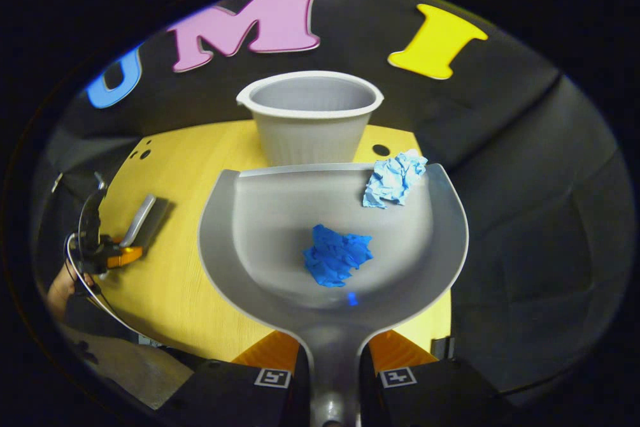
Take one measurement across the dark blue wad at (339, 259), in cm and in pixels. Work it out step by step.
Physical span ≈ 4.6 cm
Edges: (304, 251), (361, 264)
Span in pixels = √((361 − 304)² + (264 − 251)²) = 58 px
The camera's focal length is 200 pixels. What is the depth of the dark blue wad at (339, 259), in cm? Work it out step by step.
Distance = focal length × physical span / span in pixels = 200 × 4.6 / 58 = 15.9 cm
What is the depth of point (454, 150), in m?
0.583
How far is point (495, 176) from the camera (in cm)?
49.6
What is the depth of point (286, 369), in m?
0.074
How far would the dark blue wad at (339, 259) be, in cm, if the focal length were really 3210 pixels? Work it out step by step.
Distance = focal length × physical span / span in pixels = 3210 × 4.6 / 58 = 254.6 cm
